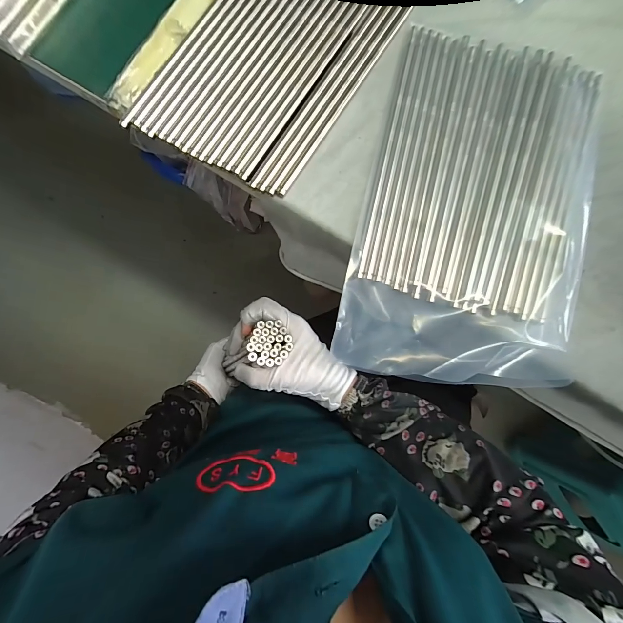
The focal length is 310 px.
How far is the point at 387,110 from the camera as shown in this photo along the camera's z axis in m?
0.276

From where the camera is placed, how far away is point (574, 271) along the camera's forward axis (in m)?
0.248

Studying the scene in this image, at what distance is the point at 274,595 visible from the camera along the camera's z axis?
133 millimetres

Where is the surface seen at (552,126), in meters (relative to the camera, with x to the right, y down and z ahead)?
(0.212, -0.163, 0.274)

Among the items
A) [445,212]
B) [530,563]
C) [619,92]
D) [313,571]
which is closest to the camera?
[313,571]

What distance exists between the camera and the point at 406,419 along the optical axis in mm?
264

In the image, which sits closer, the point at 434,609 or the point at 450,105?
the point at 434,609

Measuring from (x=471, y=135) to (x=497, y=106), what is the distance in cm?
3.8

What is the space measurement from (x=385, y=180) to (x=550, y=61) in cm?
19.0

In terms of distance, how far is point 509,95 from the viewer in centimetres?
27.7

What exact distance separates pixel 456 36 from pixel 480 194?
0.154 meters

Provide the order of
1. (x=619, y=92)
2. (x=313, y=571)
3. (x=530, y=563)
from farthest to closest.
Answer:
(x=619, y=92), (x=530, y=563), (x=313, y=571)

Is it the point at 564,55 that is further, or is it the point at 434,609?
the point at 564,55

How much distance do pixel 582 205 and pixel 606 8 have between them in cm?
21.6

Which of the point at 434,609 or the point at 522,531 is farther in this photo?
the point at 522,531

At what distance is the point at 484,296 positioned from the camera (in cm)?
25.0

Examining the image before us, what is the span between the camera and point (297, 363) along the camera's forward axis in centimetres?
28.2

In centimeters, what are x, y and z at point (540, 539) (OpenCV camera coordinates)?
(15.0, 15.0, 20.5)

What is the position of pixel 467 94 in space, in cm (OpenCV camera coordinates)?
(13.9, -19.3, 27.7)

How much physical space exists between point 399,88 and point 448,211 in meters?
0.121

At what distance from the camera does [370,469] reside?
0.770 ft

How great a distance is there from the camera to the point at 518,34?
28.8 cm

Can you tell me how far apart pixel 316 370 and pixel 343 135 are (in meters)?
0.212
